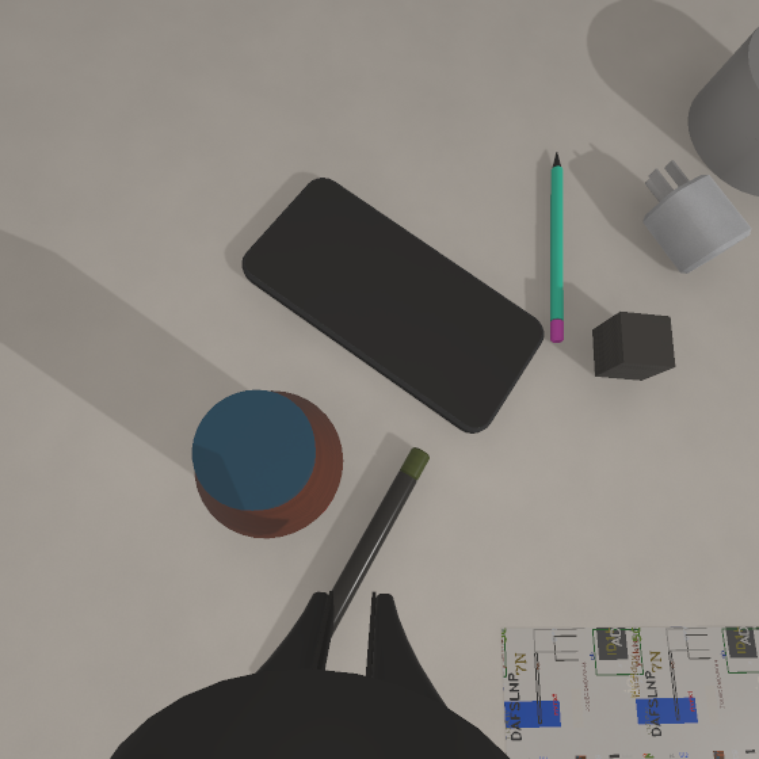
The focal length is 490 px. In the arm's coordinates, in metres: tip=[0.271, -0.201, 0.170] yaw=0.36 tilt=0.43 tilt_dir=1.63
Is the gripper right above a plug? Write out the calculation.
Plug: at (691, 218)
Spot straight below the gripper: (339, 563)
Error right in the picture ≈ 0.182 m
Error up in the picture ≈ 0.180 m
Picture right, in the arm's axes = (cos(yaw), sin(yaw)) = (cos(0.36), sin(0.36)) = (0.936, 0.352)
Picture up, in the arm's axes = (-sin(yaw), cos(yaw)) = (-0.352, 0.936)
Move = error right × picture right + error up × picture up = 0.182 × (0.936, 0.352) + 0.180 × (-0.352, 0.936) = (0.107, 0.233) m
New position = tip + move = (0.271, -0.201) + (0.107, 0.233) = (0.378, 0.032) m
Length of the move = √(0.107² + 0.233²) = 0.256 m
Lined up (within 0.02 m)? 0.256 ≥ 0.02, so no
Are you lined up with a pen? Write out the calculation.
Pen: at (377, 533)
Spot straight below the gripper: (339, 563)
Error right in the picture ≈ 0.017 m
Error up in the picture ≈ 0.014 m
Picture right, in the arm's axes = (cos(yaw), sin(yaw)) = (cos(0.36), sin(0.36)) = (0.936, 0.352)
Picture up, in the arm's axes = (-sin(yaw), cos(yaw)) = (-0.352, 0.936)
Move = error right × picture right + error up × picture up = 0.017 × (0.936, 0.352) + 0.014 × (-0.352, 0.936) = (0.011, 0.019) m
New position = tip + move = (0.271, -0.201) + (0.011, 0.019) = (0.282, -0.182) m
Length of the move = √(0.011² + 0.019²) = 0.022 m
Lined up (within 0.02 m)? 0.022 ≥ 0.02, so no
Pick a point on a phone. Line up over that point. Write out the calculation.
Phone: at (395, 304)
Spot straight below the gripper: (339, 563)
Error right in the picture ≈ 0.023 m
Error up in the picture ≈ 0.130 m
Picture right, in the arm's axes = (cos(yaw), sin(yaw)) = (cos(0.36), sin(0.36)) = (0.936, 0.352)
Picture up, in the arm's axes = (-sin(yaw), cos(yaw)) = (-0.352, 0.936)
Move = error right × picture right + error up × picture up = 0.023 × (0.936, 0.352) + 0.130 × (-0.352, 0.936) = (-0.024, 0.130) m
New position = tip + move = (0.271, -0.201) + (-0.024, 0.130) = (0.247, -0.071) m
Length of the move = √((-0.024)² + 0.130²) = 0.132 m
Lined up before moving (within 0.02 m)? 0.132 ≥ 0.02, so no
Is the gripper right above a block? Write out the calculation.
Block: at (633, 346)
Spot straight below the gripper: (339, 563)
Error right in the picture ≈ 0.142 m
Error up in the picture ≈ 0.107 m
Picture right, in the arm's axes = (cos(yaw), sin(yaw)) = (cos(0.36), sin(0.36)) = (0.936, 0.352)
Picture up, in the arm's axes = (-sin(yaw), cos(yaw)) = (-0.352, 0.936)
Move = error right × picture right + error up × picture up = 0.142 × (0.936, 0.352) + 0.107 × (-0.352, 0.936) = (0.095, 0.150) m
New position = tip + move = (0.271, -0.201) + (0.095, 0.150) = (0.366, -0.051) m
Length of the move = √(0.095² + 0.150²) = 0.178 m
Lined up (within 0.02 m)? 0.178 ≥ 0.02, so no
